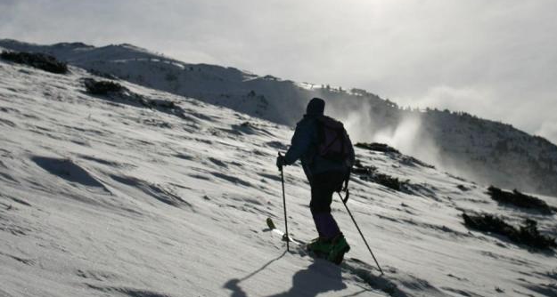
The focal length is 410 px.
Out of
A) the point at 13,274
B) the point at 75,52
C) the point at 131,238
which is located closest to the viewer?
the point at 13,274

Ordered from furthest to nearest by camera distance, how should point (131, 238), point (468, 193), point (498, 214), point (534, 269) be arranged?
point (468, 193) > point (498, 214) > point (534, 269) > point (131, 238)

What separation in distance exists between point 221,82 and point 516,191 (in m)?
45.7

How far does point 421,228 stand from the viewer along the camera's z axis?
8658mm

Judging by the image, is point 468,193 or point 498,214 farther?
point 468,193

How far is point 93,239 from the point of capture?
10.6 ft

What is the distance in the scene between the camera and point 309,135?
521cm

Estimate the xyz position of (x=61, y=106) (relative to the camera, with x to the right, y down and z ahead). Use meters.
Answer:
(-6.03, -1.17, 11.14)

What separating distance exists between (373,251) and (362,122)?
5304 centimetres

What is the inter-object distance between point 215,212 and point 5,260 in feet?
10.7

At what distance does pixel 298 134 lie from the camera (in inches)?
204

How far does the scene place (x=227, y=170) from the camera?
8964 millimetres

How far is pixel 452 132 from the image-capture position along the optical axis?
203 ft

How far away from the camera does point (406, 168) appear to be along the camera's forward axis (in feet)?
61.7

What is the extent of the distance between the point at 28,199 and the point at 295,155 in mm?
2937

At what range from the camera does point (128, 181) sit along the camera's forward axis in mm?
5520

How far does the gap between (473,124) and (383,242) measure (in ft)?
219

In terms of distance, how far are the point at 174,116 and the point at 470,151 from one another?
49638mm

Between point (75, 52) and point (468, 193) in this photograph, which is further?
point (75, 52)

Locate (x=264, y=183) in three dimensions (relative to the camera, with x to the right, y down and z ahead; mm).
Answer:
(-313, 762, 8832)

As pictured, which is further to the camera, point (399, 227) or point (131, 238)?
point (399, 227)

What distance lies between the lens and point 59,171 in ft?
16.2

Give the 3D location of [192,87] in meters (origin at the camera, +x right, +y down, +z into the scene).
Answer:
(-11.01, -7.73, 52.03)
